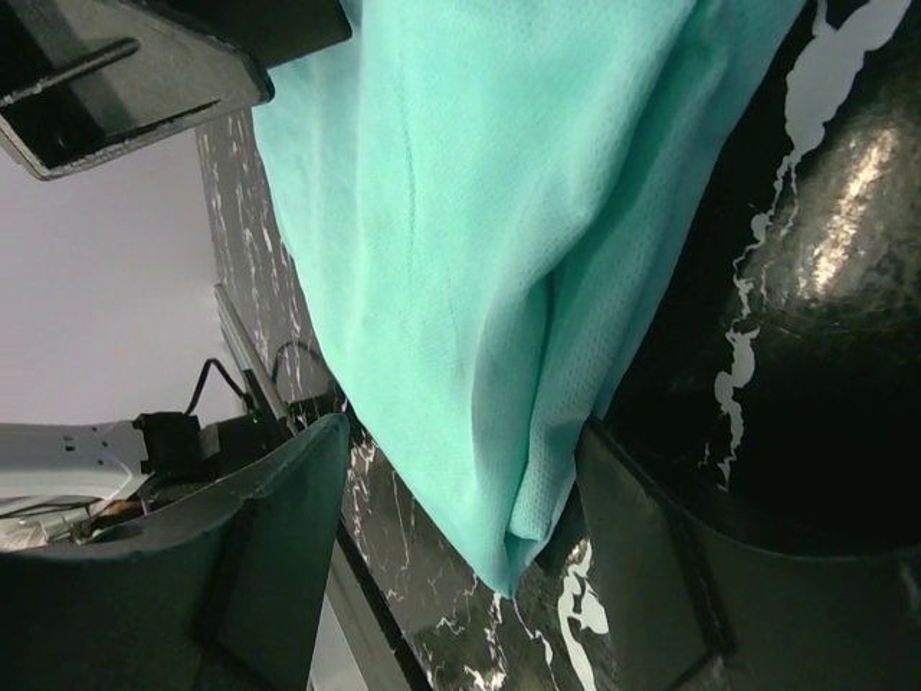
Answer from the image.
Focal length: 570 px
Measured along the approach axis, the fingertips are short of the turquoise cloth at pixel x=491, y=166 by 3.3 cm.
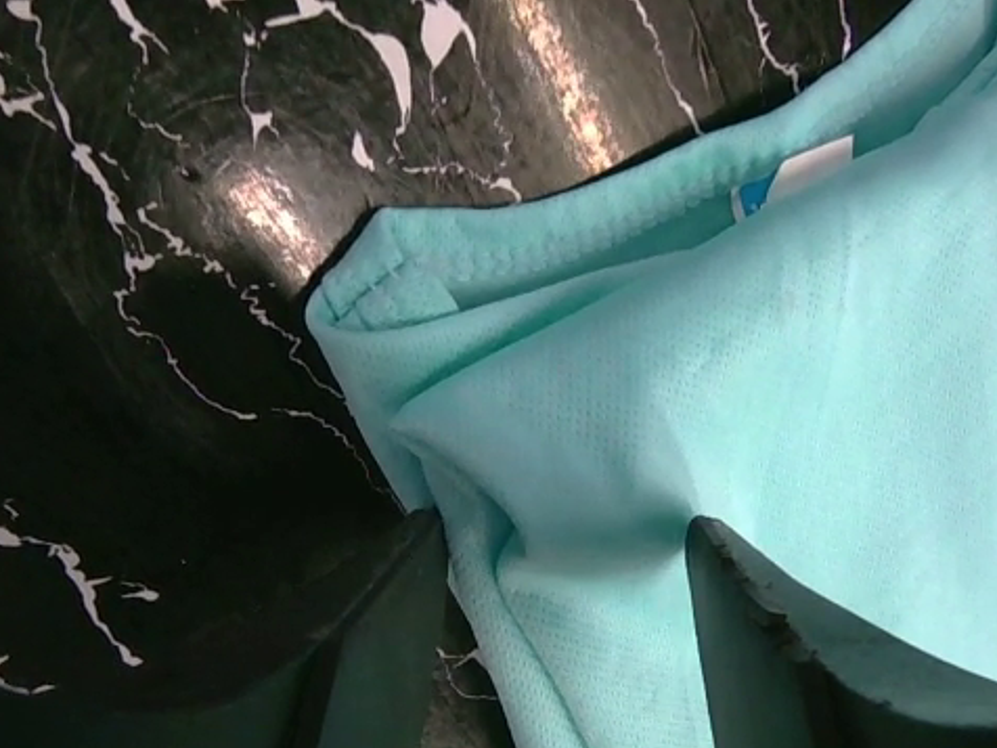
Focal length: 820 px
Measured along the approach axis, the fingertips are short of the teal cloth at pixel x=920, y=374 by 4.4 cm.
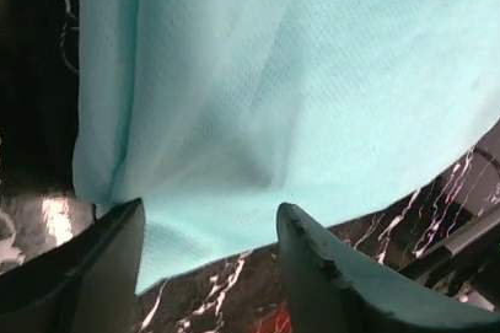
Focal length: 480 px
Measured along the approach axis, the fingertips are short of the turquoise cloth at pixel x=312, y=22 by 2.3 cm.
